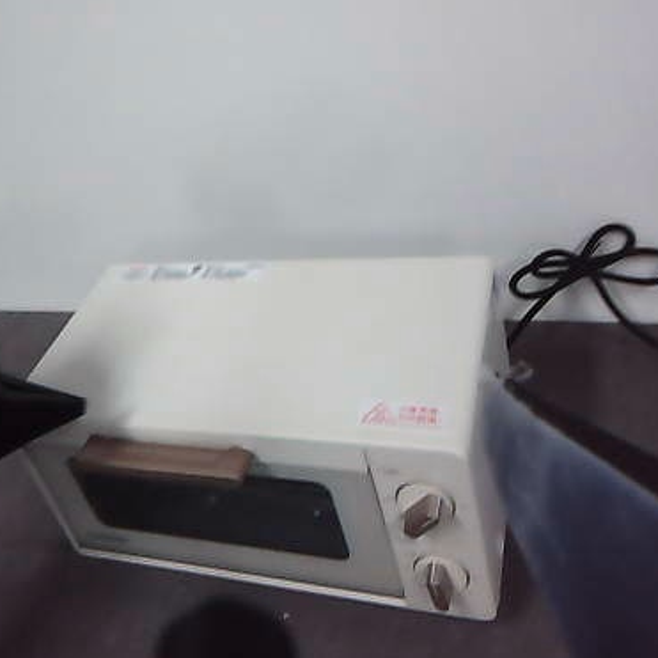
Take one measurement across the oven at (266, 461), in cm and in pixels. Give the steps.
Actual size ≈ 26.6 cm
Edge pixels: (266, 261), (266, 584)
Size in pixels = 584 - 261 = 323 px
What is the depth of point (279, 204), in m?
0.890
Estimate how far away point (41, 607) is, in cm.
71.5
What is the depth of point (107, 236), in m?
1.011
